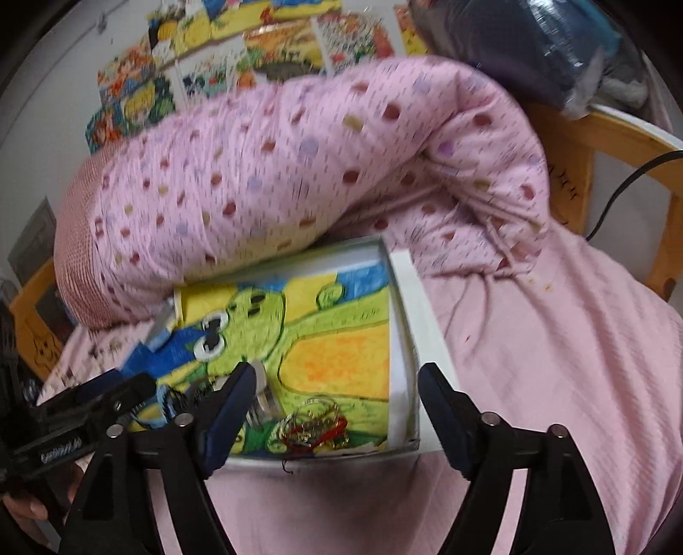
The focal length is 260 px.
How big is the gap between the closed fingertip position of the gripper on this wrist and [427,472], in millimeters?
114

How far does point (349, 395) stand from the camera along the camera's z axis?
21.9 cm

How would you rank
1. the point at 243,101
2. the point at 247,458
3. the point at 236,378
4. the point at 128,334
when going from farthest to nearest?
1. the point at 128,334
2. the point at 243,101
3. the point at 247,458
4. the point at 236,378

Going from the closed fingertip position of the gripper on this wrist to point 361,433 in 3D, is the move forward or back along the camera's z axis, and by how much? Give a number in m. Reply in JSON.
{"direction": "forward", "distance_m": 0.060}

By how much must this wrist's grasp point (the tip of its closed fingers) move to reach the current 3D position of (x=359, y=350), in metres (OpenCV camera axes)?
(0.020, 0.015, 0.121)

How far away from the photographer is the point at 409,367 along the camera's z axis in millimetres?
217

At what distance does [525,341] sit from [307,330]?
0.740 feet

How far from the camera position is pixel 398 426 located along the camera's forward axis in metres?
0.186

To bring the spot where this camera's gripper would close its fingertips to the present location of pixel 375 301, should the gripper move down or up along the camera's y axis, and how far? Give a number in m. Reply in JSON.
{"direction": "up", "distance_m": 0.032}

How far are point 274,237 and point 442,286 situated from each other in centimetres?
19.9

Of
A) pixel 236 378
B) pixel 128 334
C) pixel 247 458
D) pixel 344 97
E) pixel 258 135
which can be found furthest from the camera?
pixel 128 334

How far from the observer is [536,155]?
0.653 ft

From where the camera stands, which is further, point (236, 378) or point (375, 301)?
point (375, 301)

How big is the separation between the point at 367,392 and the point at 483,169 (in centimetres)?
25.2

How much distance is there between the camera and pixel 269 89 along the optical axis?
1.003 feet

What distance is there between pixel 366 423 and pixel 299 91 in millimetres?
381

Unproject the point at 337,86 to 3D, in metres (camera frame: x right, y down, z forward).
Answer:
(0.000, -0.226, 0.214)

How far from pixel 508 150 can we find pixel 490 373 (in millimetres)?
225

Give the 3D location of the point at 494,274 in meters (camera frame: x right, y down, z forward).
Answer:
(0.179, -0.026, 0.261)

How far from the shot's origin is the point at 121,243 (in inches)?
11.31

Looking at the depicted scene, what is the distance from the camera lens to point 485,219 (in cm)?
26.2

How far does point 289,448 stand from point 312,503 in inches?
2.00

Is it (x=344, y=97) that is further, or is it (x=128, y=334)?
(x=128, y=334)

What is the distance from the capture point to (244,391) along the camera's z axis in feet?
0.321

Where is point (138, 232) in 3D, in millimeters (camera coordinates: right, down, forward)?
(-287, -94, 290)

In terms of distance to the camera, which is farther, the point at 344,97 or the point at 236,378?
the point at 344,97

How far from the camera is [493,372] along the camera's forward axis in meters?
0.190
